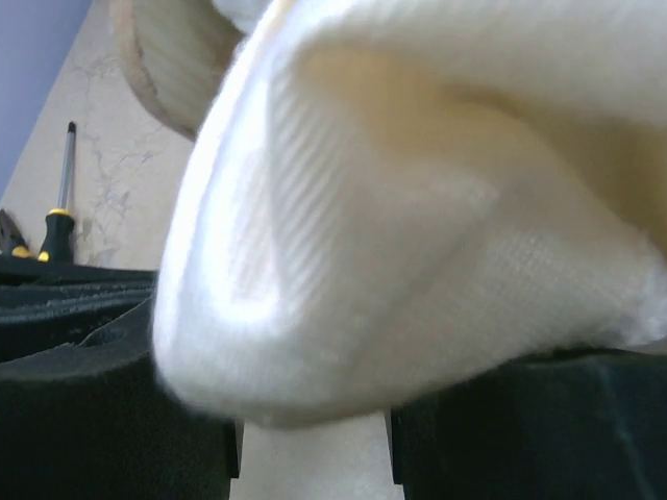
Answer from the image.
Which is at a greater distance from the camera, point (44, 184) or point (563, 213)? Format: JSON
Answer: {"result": "point (44, 184)"}
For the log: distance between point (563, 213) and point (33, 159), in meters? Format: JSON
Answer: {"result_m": 0.525}
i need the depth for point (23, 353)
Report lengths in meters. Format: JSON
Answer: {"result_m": 0.133}
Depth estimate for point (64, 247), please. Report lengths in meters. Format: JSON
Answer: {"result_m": 0.340}
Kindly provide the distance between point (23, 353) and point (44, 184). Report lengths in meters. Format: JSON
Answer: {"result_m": 0.354}
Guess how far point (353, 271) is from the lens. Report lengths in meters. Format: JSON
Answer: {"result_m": 0.051}
